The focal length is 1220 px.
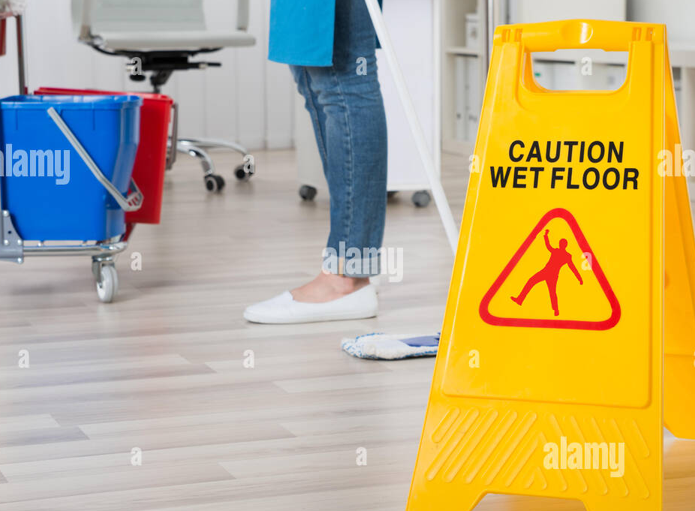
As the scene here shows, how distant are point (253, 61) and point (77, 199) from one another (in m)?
3.03

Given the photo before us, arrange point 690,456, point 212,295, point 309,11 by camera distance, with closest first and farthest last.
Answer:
1. point 690,456
2. point 309,11
3. point 212,295

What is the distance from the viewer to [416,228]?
311 cm

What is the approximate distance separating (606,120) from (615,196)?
0.25ft

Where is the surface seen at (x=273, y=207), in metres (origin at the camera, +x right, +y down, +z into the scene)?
(-0.21, -0.14, 3.52)

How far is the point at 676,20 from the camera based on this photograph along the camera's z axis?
422 centimetres

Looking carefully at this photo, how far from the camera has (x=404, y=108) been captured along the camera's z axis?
5.56 ft

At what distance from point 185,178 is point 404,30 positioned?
1.19 meters

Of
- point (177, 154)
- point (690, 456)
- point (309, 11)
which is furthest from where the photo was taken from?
point (177, 154)

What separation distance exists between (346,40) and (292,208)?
1.49 meters

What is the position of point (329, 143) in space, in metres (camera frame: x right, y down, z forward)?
(-0.03, -0.19, 2.06)

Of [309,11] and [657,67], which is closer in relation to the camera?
[657,67]

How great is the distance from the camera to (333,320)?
6.91 feet

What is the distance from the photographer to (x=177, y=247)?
291cm

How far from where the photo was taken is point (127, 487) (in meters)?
1.30

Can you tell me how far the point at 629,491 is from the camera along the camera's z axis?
1.13 meters

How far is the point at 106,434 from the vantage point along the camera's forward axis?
1490 mm

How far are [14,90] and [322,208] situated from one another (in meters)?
1.93

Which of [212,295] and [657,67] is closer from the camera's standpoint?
[657,67]

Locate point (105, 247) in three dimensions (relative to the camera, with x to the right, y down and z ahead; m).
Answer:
(-0.45, -0.01, 2.28)

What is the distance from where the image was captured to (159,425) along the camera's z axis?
1.52 meters

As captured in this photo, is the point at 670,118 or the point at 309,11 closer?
the point at 670,118

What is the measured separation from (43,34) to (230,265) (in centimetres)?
249
